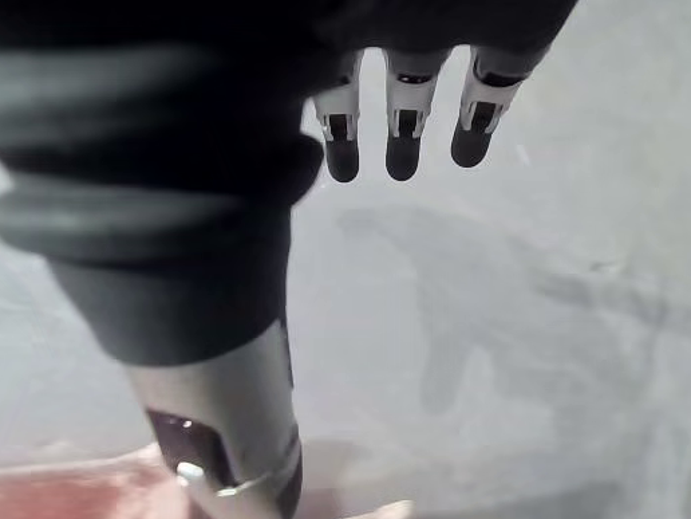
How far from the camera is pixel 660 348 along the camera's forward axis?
0.943 ft

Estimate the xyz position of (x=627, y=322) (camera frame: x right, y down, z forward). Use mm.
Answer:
(198, 44, 277)

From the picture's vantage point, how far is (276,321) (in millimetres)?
65

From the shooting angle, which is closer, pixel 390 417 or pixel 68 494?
pixel 68 494

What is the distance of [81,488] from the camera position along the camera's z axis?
160 millimetres

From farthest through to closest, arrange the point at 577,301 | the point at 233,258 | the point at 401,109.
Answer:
the point at 577,301 → the point at 401,109 → the point at 233,258

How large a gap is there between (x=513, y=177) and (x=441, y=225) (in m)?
0.06

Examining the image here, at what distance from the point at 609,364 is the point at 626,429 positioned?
4.9cm

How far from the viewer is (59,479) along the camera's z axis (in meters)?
0.16

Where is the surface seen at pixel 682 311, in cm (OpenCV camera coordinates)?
(25.8, 4.0, 29.9)

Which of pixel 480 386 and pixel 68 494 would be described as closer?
pixel 68 494

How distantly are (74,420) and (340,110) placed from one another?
0.15 m

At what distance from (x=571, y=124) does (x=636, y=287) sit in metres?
0.13

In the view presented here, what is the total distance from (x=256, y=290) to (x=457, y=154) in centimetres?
12.6

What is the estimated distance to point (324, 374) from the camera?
0.652 feet

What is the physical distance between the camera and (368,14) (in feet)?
0.18

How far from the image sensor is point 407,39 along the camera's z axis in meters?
0.07

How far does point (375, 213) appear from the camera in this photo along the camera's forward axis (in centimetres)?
21.4

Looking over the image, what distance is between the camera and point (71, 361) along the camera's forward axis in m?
0.16

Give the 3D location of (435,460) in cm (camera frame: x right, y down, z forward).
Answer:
(4.9, 11.0, 21.8)

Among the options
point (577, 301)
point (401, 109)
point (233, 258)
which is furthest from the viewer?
point (577, 301)

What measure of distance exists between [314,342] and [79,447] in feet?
0.33

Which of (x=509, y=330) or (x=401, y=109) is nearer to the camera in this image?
(x=401, y=109)
